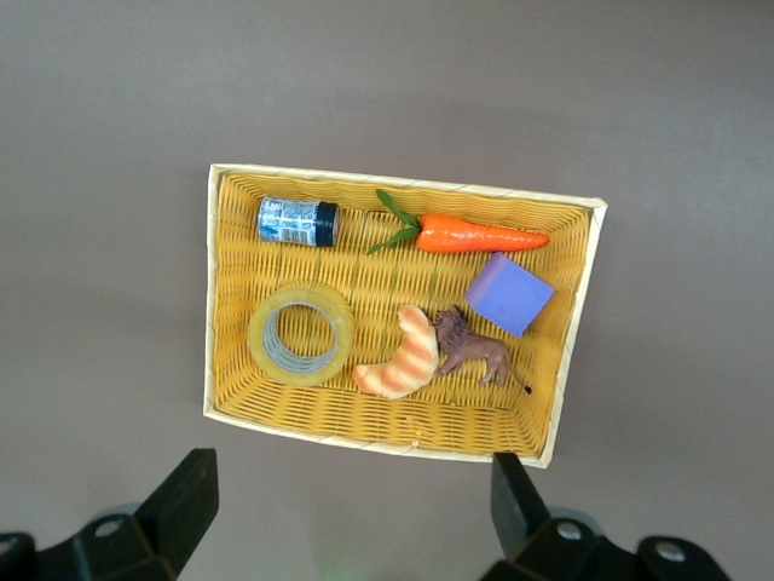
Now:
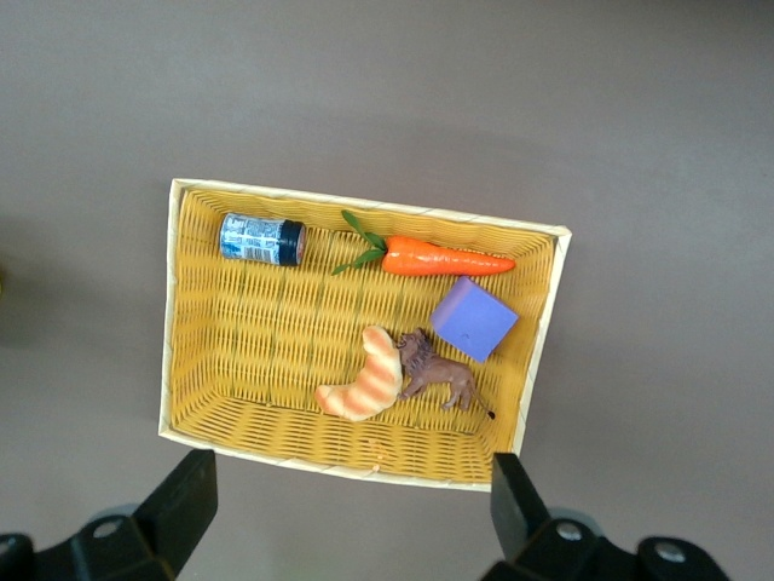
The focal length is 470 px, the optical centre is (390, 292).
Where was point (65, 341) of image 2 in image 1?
[110, 328]
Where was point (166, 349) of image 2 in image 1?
[208, 331]
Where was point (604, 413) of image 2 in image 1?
[640, 386]
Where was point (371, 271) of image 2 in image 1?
[405, 250]
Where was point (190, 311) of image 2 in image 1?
[230, 294]
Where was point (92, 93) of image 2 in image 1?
[128, 85]
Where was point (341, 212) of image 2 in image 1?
[376, 191]
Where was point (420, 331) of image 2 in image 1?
[455, 308]
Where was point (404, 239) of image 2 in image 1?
[438, 216]
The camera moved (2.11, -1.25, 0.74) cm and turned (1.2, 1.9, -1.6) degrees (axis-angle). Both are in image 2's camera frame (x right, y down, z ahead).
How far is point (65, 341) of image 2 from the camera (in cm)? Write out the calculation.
Match in image 1: (110, 328)
Lens distortion: small
Corrected for the turn = (110, 328) rotated by (-1.2, -1.9, 1.6) degrees = (87, 331)
Parallax in x = 87 − 65 = 22 px
Pixels from centre = 87 − 390 = -303 px
Depth = (focal length × move right − pixels from centre × move ahead) / parallax = (470 × 2.11 − (-303) × 0.74) / 22 = (991.7 − (-224.22)) / 22 = 1215.92 / 22 = 55.3 cm
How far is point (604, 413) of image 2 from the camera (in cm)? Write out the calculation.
Match in image 1: (640, 386)
Lens distortion: small
Corrected for the turn = (640, 386) rotated by (-1.2, -1.9, 1.6) degrees = (619, 401)
Parallax in x = 619 − 604 = 15 px
Pixels from centre = 619 − 390 = 229 px
Depth = (focal length × move right − pixels from centre × move ahead) / parallax = (470 × 2.11 − 229 × 0.74) / 15 = (991.7 − 169.46) / 15 = 822.24 / 15 = 54.8 cm
